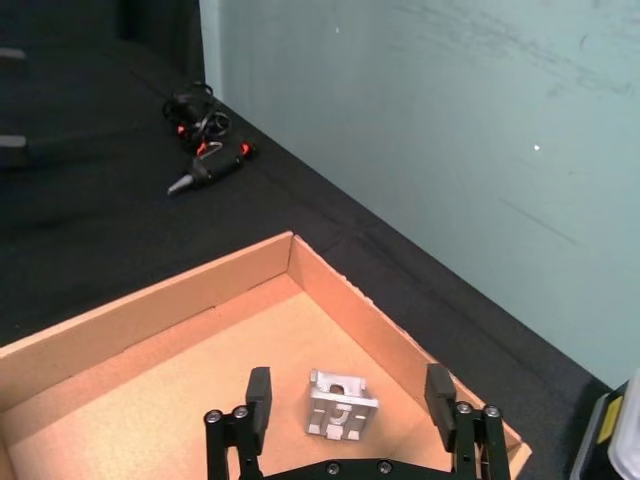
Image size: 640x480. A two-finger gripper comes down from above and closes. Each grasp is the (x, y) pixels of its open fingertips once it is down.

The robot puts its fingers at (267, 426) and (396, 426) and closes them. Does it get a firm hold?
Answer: Yes

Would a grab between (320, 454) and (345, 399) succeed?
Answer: Yes

